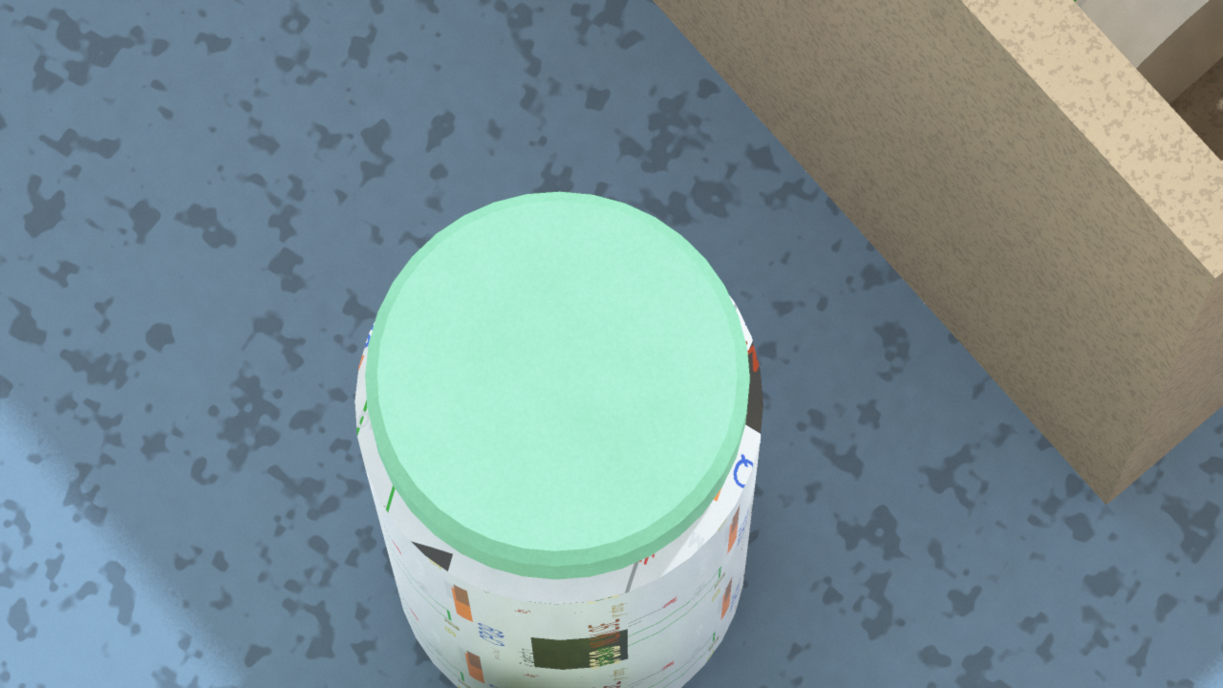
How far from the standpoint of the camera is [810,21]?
80.8cm

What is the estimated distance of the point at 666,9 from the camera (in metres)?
0.895

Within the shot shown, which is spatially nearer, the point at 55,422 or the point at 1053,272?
the point at 1053,272

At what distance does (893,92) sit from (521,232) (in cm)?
9.1

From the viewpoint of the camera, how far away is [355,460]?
87.8 centimetres

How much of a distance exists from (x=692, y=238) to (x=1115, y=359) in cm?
11.9

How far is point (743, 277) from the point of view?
0.886 metres

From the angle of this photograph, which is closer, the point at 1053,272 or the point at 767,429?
the point at 1053,272

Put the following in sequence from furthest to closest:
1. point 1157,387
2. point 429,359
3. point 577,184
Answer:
point 577,184 → point 1157,387 → point 429,359

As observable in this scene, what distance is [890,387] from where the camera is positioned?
2.890 feet

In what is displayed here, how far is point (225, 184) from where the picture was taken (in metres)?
0.891

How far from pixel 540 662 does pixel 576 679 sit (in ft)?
0.058

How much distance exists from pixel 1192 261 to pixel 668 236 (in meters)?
0.083

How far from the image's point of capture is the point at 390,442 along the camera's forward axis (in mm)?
725

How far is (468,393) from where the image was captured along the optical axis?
0.727 meters

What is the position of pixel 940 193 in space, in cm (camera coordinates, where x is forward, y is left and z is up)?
(81.6, -5.8, 2.6)

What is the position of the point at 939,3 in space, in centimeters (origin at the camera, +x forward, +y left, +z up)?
(73.2, -5.2, 5.4)
